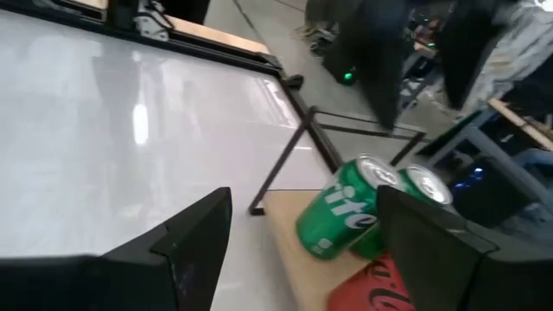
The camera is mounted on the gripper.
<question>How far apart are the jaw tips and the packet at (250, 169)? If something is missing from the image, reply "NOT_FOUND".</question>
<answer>NOT_FOUND</answer>
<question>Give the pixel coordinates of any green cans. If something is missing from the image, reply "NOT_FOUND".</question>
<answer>(339, 218)</answer>
